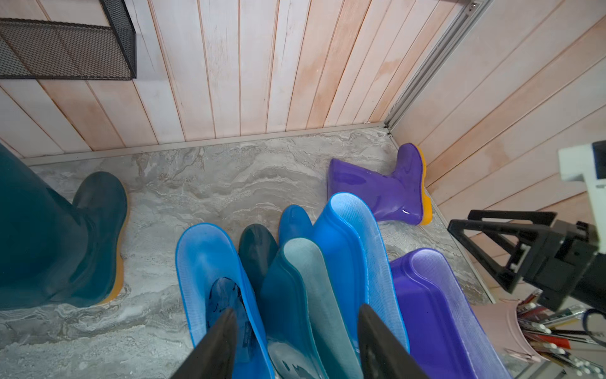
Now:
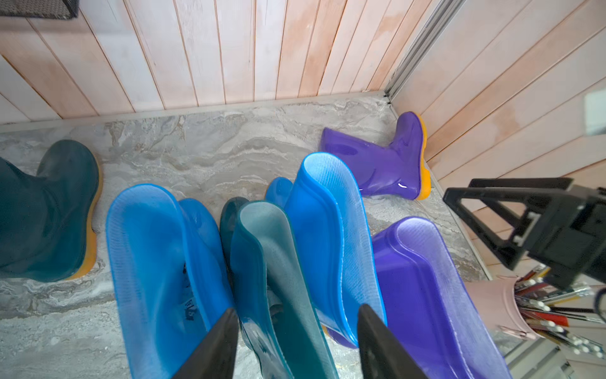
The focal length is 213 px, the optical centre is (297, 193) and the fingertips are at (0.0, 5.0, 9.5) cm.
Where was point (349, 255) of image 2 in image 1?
[370, 282]
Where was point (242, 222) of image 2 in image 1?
[285, 256]
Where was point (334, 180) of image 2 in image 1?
[354, 215]
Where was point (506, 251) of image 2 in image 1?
[504, 276]
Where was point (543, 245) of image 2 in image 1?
[534, 272]
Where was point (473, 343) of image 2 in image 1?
[483, 362]
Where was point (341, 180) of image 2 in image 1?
[360, 215]
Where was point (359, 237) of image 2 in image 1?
[380, 266]
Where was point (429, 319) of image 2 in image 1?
[443, 341]
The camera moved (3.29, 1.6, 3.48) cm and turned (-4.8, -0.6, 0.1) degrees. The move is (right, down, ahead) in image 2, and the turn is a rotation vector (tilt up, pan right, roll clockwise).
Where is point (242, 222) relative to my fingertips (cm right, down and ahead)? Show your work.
Same point in image 1: (285, 256)
Lens distortion: small
Without the rotation = (285, 256) rotated by (4.8, 0.6, -0.1) degrees = (288, 237)
Shift in x = 288 - 242 = 46 px
Pixels from centre = 288 - 297 = -9 px
Depth = (focal length × move right - pixels from centre × move ahead) / shift = (213 × 3.29 - (-9) × 3.48) / 46 = (700.77 - (-31.32)) / 46 = 732.09 / 46 = 15.9 cm
Right of the camera ≈ -4.1 cm
Down from the camera ≈ 2.0 cm
From the fingertips = (right, down, depth) - fingertips = (-4.1, 2.0, 15.9) - (0.0, 5.0, 9.5) = (-4.1, -3.0, 6.4) cm
Between the fingers? no
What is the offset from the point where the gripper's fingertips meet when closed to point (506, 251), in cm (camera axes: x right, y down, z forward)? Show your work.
Same point in image 1: (504, 276)
Lens distortion: small
Without the rotation = (504, 276) rotated by (4.8, 0.6, -0.1) degrees = (503, 256)
Shift in y = 256 - 251 = 5 px, too small to triangulate
Depth by eye ≈ 18.5 cm
Right of the camera ≈ 18.2 cm
Down from the camera ≈ 4.7 cm
From the fingertips = (right, down, depth) - fingertips = (18.2, 4.7, 18.5) - (0.0, 5.0, 9.5) = (18.2, -0.3, 9.0) cm
Between the fingers? no
